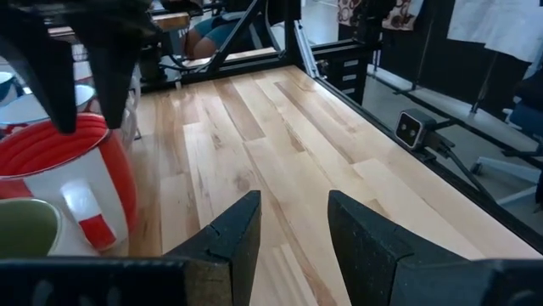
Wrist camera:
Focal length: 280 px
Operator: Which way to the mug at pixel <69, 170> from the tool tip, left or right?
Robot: Left
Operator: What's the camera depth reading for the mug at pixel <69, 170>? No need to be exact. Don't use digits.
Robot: Nineteen centimetres
